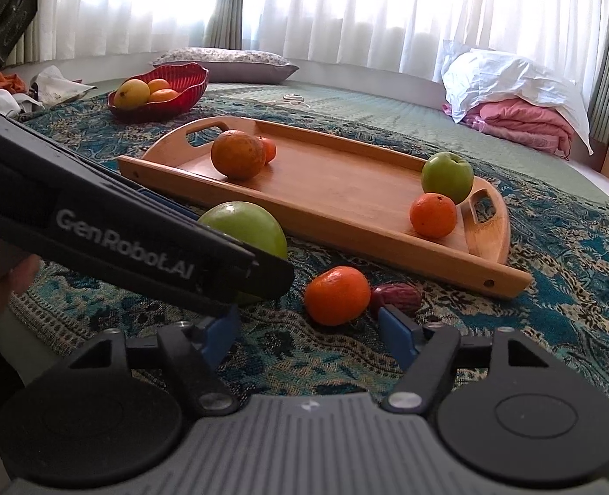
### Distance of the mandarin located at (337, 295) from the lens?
roughly 16.2 cm

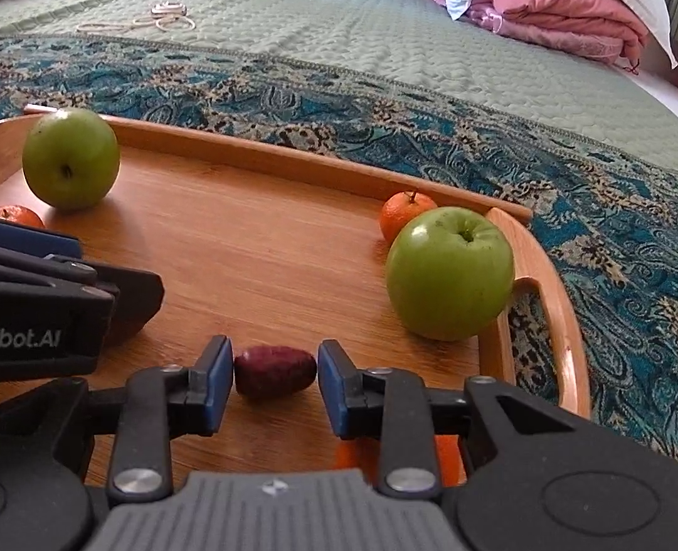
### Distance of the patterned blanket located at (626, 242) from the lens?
roughly 32.9 cm

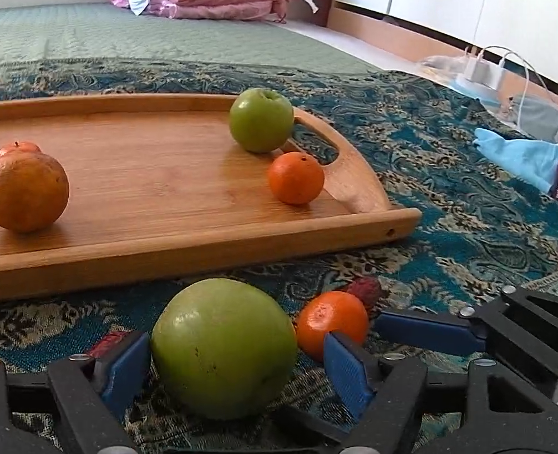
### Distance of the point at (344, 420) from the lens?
roughly 16.7 cm

